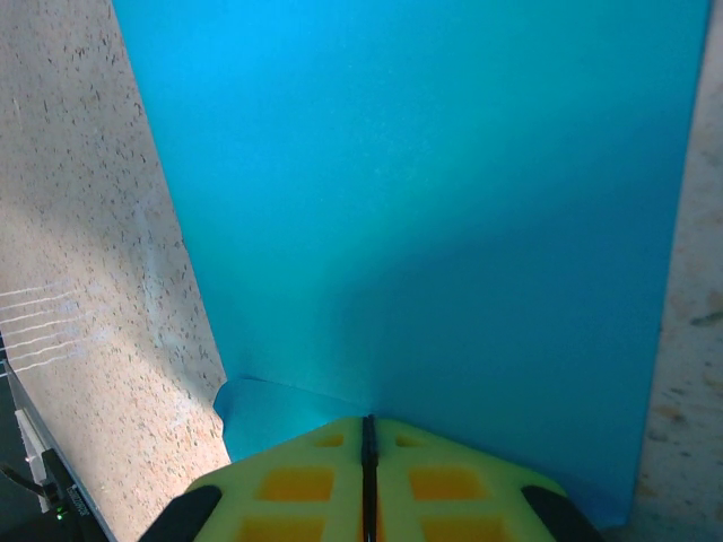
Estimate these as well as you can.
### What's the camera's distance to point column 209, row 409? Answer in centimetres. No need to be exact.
Around 15 centimetres.

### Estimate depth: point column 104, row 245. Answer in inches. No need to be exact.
I'd say 8 inches.

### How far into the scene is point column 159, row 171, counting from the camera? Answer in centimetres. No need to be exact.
That's 14 centimetres.

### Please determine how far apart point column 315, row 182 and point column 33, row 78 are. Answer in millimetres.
Just about 206 millimetres.

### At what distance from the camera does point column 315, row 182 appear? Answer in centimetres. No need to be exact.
Maybe 9 centimetres.

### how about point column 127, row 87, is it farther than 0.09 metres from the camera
Yes.

